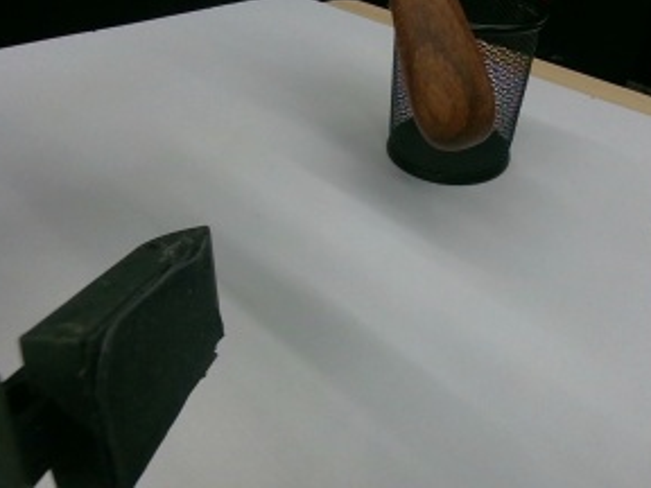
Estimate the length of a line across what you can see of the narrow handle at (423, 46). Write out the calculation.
Physical size ~ 2.5 cm
Edge pixels: (398, 53), (470, 35)
Size in the image = sqrt((470 - 398)**2 + (53 - 35)**2) = 74 px
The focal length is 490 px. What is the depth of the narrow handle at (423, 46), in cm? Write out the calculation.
Distance from the camera = focal length * physical size / size in the image = 490 * 2.5 / 74 = 16.6 cm
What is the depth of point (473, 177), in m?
0.303
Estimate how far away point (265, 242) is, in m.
0.253
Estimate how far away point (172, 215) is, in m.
0.266
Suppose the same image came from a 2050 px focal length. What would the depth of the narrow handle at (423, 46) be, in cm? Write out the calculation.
Distance from the camera = focal length * physical size / size in the image = 2050 * 2.5 / 74 = 69.3 cm
